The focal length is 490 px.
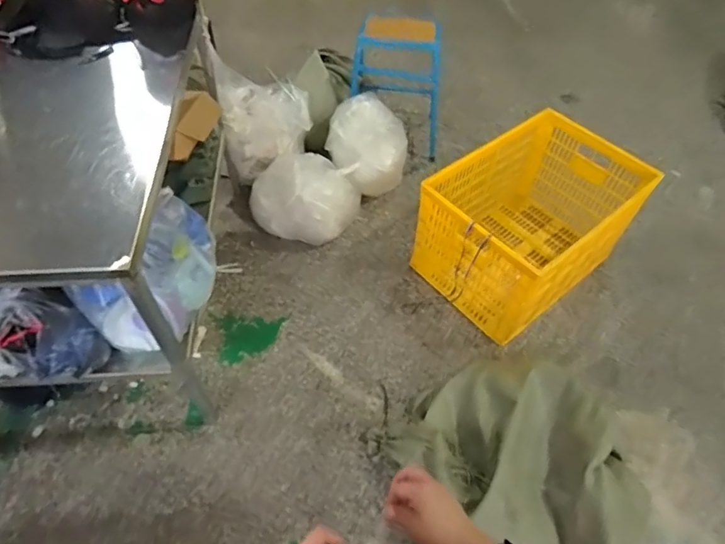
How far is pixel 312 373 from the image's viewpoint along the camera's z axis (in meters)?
1.593

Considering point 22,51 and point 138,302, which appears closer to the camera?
point 138,302

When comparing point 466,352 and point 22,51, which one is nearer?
point 22,51

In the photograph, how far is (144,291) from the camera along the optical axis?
951 mm

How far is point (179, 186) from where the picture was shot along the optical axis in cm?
149.2

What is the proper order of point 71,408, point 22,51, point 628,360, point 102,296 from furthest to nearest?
point 628,360 > point 71,408 > point 22,51 > point 102,296

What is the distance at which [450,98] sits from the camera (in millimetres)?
2563

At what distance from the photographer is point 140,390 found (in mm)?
1523

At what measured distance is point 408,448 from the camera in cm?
132.2

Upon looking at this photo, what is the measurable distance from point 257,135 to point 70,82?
78.7 cm

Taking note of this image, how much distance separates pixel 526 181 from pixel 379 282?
2.557 feet

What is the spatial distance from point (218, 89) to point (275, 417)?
110.8 cm

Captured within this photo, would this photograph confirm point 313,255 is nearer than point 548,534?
No

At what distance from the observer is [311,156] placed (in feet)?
6.568

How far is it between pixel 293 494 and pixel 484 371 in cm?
65.4

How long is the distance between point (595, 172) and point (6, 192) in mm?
1859

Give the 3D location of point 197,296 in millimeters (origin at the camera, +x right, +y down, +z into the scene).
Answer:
(-411, 62, 1215)

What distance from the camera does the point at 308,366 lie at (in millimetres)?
1606

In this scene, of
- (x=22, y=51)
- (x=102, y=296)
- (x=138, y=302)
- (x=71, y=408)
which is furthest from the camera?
(x=71, y=408)

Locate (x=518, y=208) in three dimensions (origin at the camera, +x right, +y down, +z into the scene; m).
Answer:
(0.673, -0.275, 2.101)

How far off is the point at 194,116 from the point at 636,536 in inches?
63.73

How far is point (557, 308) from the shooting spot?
1855 millimetres

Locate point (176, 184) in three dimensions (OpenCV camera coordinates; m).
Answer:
(-0.571, -0.269, 1.499)
